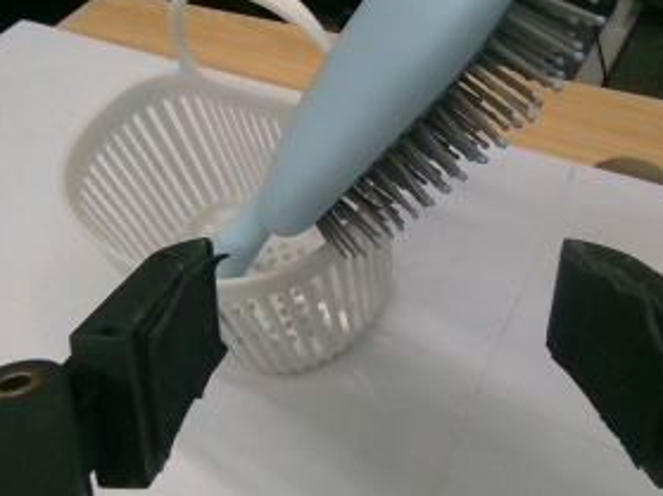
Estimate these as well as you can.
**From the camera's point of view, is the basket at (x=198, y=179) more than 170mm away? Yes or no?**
yes

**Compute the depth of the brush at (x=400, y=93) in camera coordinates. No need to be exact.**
108mm

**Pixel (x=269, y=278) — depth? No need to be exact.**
166mm

